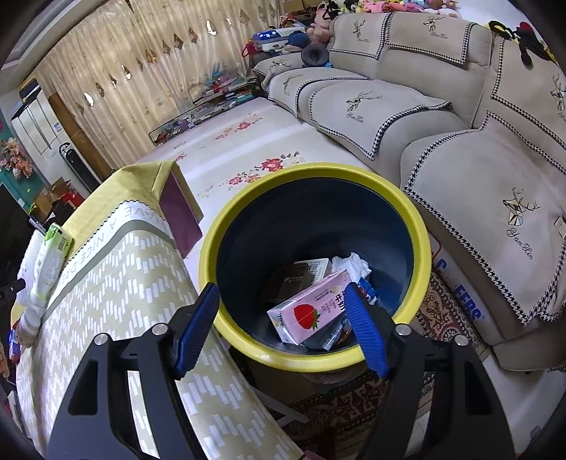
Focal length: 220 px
Prompt: Range to the pink strawberry carton near column 307, row 311? I need it in millimetres.
Response: 246 mm.

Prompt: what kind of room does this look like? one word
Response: Lounge

Prompt: what depth is the spot at column 331, row 218 at
I need it in millimetres.
Response: 311 mm.

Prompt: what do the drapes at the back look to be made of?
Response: Light patterned fabric

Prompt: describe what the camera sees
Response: A round bin with a yellow-green rim and some discarded packaging inside stands between a cloth-covered table and a grey sofa, with black gripper fingers at the bottom of the view.

